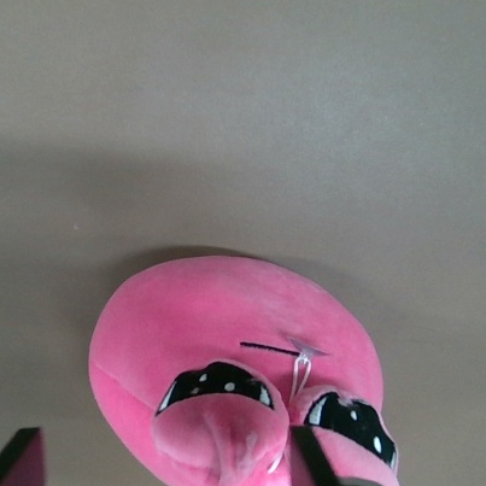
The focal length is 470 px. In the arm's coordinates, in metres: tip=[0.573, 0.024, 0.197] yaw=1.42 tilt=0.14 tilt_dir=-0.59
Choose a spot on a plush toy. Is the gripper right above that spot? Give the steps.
Plush toy: pixel (220, 352)
Going straight down, the gripper lands at: (177, 381)
Error right in the picture ≈ 0.019 m
Error up in the picture ≈ 0.001 m
Picture right, in the arm's axes = (cos(yaw), sin(yaw)) = (cos(1.42), sin(1.42)) = (0.150, 0.989)
Picture up, in the arm's axes = (-sin(yaw), cos(yaw)) = (-0.989, 0.150)
Move = error right × picture right + error up × picture up = 0.019 × (0.150, 0.989) + 0.001 × (-0.989, 0.150) = (0.002, 0.019) m
Goal = tip + move = (0.573, 0.024) + (0.002, 0.019) = (0.575, 0.043) m
Distance to move = √(0.002² + 0.019²) = 0.019 m
Lined up (within 0.02 m)? 0.019 < 0.02, so yes
